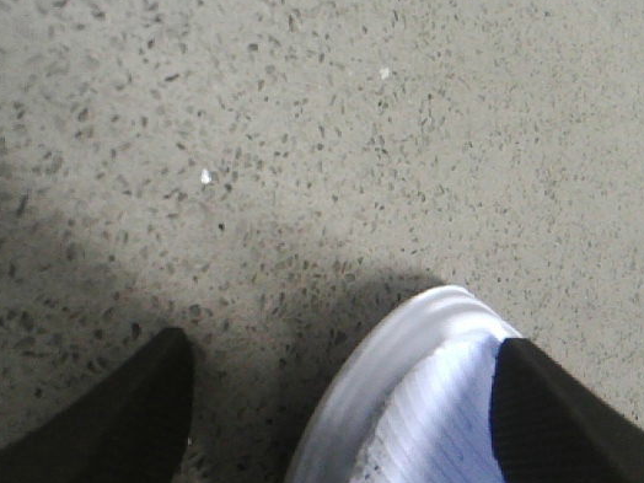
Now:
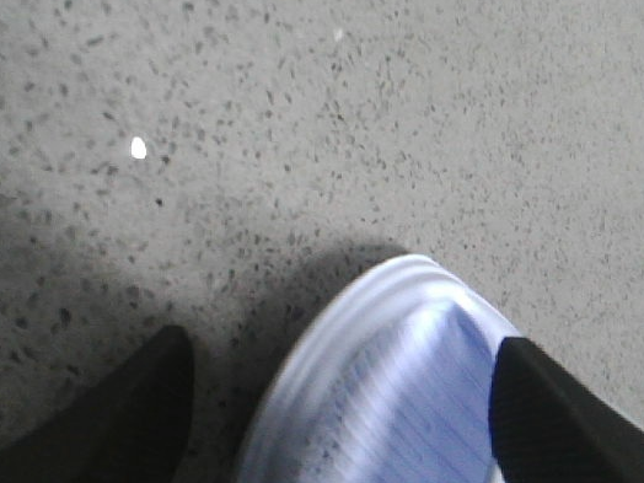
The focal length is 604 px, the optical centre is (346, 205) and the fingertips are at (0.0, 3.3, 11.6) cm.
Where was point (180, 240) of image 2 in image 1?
[237, 263]
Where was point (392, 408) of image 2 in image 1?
[428, 436]
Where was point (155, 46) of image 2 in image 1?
[223, 83]
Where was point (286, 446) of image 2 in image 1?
[335, 464]
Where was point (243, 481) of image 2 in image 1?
out of view
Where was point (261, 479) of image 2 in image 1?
out of view
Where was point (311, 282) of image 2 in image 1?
[353, 308]
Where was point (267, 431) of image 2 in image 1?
[317, 449]
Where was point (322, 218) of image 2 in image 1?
[365, 246]
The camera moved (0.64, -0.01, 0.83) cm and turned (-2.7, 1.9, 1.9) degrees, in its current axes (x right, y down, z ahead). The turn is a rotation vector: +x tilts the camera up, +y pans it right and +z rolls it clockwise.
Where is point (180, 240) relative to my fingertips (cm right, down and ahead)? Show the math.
In image 1: (237, 263)
Lens distortion: small
With the camera's turn undone = (237, 263) rotated by (2.7, -1.9, -1.9) degrees = (218, 239)
Shift in x = 218 - 180 = 38 px
Pixels from centre = 218 - 346 = -128 px
Depth = (focal length * move right - pixels from centre * move ahead) / shift = (604 * 0.64 - (-128) * 0.83) / 38 = (386.56 - (-106.24)) / 38 = 492.8 / 38 = 13.0 cm
Right of the camera = (x - centre x) * depth / focal length = (180 - 346) * 13.0 / 604 = -3.6 cm
Down from the camera = (y - centre y) * depth / focal length = (240 - 205) * 13.0 / 604 = 0.8 cm
From the fingertips = (right, down, depth) - fingertips = (-3.6, 0.8, 13.0) - (0.0, 3.3, 11.6) = (-3.6, -2.5, 1.4) cm
If I closed now, would that point be between the fingertips? no
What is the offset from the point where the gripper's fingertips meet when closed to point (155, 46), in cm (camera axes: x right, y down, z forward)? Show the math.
In image 1: (223, 83)
Lens distortion: small
With the camera's turn undone = (223, 83) rotated by (2.7, -1.9, -1.9) degrees = (196, 57)
Shift in x = 196 - 155 = 41 px
Pixels from centre = 196 - 346 = -150 px
Depth = (focal length * move right - pixels from centre * move ahead) / shift = (604 * 0.64 - (-150) * 0.83) / 41 = (386.56 - (-124.5)) / 41 = 511.06 / 41 = 12.5 cm
Right of the camera = (x - centre x) * depth / focal length = (155 - 346) * 12.5 / 604 = -4.0 cm
Down from the camera = (y - centre y) * depth / focal length = (46 - 205) * 12.5 / 604 = -3.3 cm
From the fingertips = (right, down, depth) - fingertips = (-4.0, -3.3, 12.5) - (0.0, 3.3, 11.6) = (-4.0, -6.6, 0.9) cm
If I closed now, would that point be between the fingertips? no
